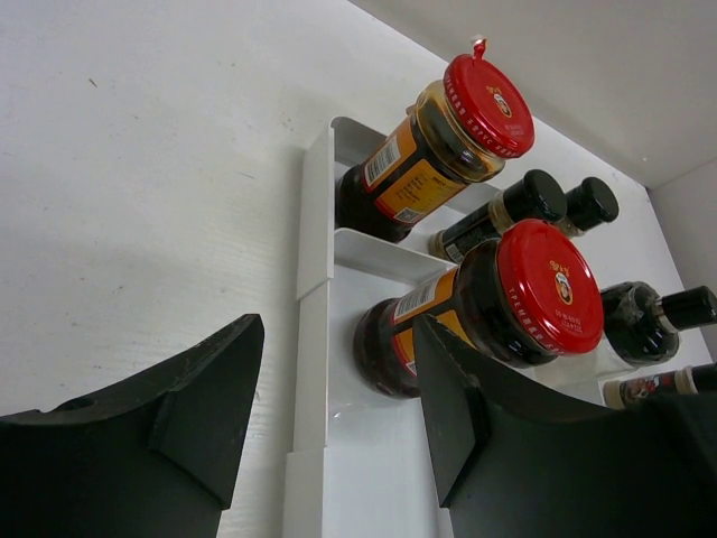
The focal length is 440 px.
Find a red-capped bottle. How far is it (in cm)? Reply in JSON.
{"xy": [521, 297], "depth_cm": 18.3}
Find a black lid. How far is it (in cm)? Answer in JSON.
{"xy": [536, 196], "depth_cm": 29.3}
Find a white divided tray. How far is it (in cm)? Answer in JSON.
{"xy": [360, 475], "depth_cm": 25.6}
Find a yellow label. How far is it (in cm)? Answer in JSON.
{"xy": [421, 189], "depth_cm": 27.0}
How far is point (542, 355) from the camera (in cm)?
19.5
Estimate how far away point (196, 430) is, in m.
0.092
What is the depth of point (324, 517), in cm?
19.8
